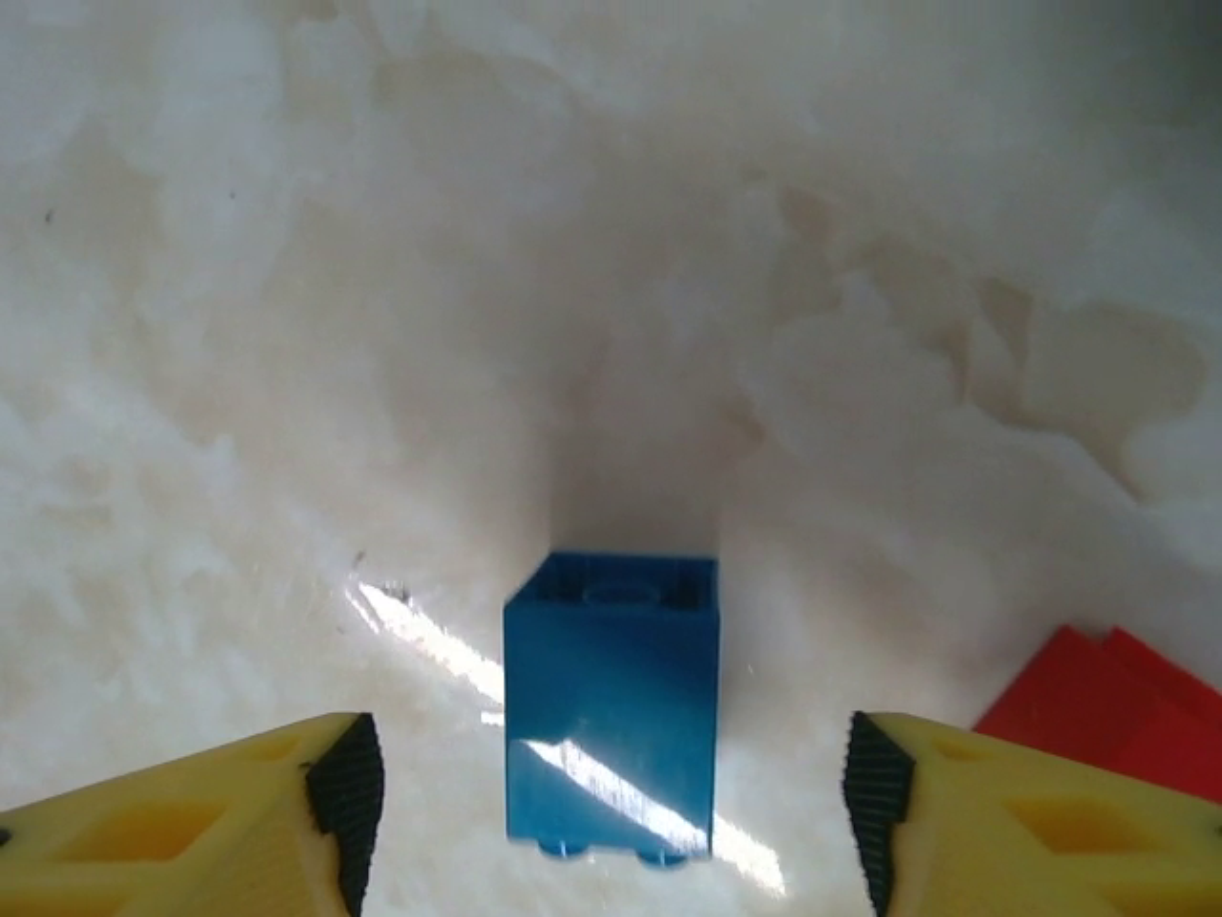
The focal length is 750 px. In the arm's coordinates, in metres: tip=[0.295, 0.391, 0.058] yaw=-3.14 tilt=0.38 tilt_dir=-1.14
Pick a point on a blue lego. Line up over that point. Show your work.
Blue lego: pixel (613, 635)
Spot straight below the gripper: (632, 698)
Offset right in the image: about -0.003 m
Offset up in the image: about 0.009 m
Image right, in the arm's axes = (cos(yaw), sin(yaw)) = (cos(-3.14), sin(-3.14)) = (-1.000, -0.002)
Image up, in the arm's axes = (-sin(yaw), cos(yaw)) = (0.002, -1.000)
Move = offset right * image right + offset up * image up = -0.003 * (-1.000, -0.002) + 0.009 * (0.002, -1.000) = (0.003, -0.009) m
Target = tip + move = (0.295, 0.391) + (0.003, -0.009) = (0.298, 0.382) m
Length of the move = sqrt(0.003^2 + (-0.009)^2) = 0.009 m
Lined up before moving (within 0.02 m)? 0.009 < 0.02, so yes
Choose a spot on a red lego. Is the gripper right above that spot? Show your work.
Red lego: pixel (1110, 705)
Spot straight below the gripper: (632, 698)
Offset right in the image: about 0.068 m
Offset up in the image: about -0.001 m
Image right, in the arm's axes = (cos(yaw), sin(yaw)) = (cos(-3.14), sin(-3.14)) = (-1.000, -0.002)
Image up, in the arm's axes = (-sin(yaw), cos(yaw)) = (0.002, -1.000)
Move = offset right * image right + offset up * image up = 0.068 * (-1.000, -0.002) + (-0.001) * (0.002, -1.000) = (-0.068, 0.001) m
Target = tip + move = (0.295, 0.391) + (-0.068, 0.001) = (0.227, 0.392) m
Length of the move = sqrt((-0.068)^2 + 0.001^2) = 0.068 m
Lined up (within 0.02 m)? 0.068 >= 0.02, so no
